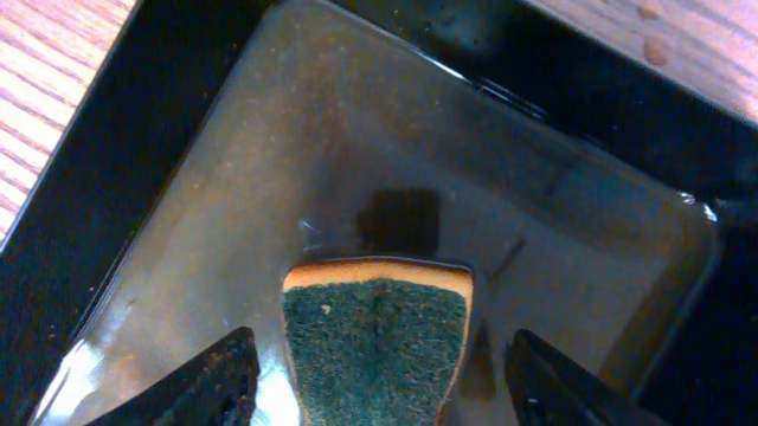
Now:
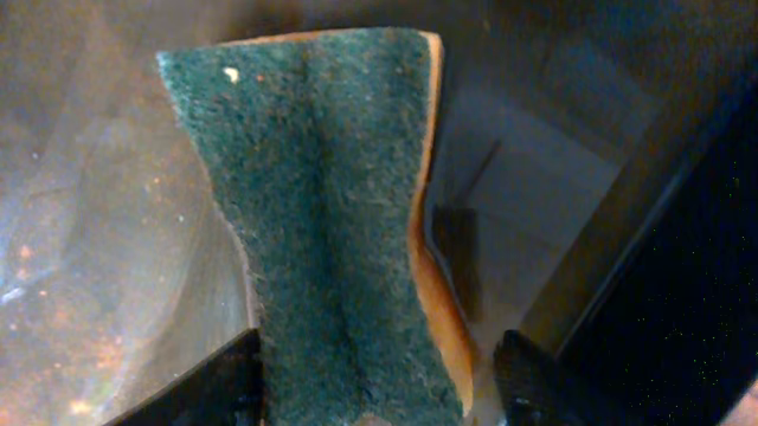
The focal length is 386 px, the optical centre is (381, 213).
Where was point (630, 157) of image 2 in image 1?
[616, 347]
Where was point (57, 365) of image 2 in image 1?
out of view
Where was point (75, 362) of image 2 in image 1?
out of view
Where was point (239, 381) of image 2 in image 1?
on the gripper
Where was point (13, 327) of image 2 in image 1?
out of view
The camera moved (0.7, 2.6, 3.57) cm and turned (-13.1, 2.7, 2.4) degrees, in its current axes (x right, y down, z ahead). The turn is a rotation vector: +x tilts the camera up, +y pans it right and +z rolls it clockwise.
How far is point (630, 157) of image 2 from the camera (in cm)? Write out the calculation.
In image 1: (616, 347)
Lens distortion: small
With the camera's turn undone = (616, 347) rotated by (13.1, -2.7, -2.4) degrees = (585, 243)
Shift in y = 243 - 157 = 86 px
Pixels from centre = 243 - 213 = 30 px
Depth = (focal length × move down - pixels from centre × move ahead) / shift = (386 × 2.6 - 30 × 3.57) / 86 = (1003.6 - 107.1) / 86 = 896.5 / 86 = 10.4 cm
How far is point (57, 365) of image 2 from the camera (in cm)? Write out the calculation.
In image 1: out of view, so can't triangulate
Estimated depth ≈ 11.2 cm
